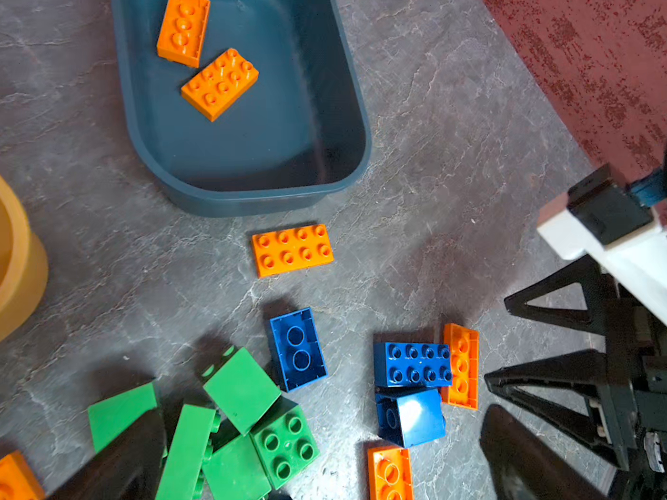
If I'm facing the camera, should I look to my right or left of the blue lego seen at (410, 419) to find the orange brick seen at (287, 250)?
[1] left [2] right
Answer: [2]
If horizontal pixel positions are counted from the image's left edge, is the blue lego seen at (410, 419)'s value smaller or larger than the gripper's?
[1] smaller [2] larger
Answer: [2]
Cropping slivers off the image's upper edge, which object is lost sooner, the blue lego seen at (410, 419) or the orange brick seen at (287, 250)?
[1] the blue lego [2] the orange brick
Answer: [2]
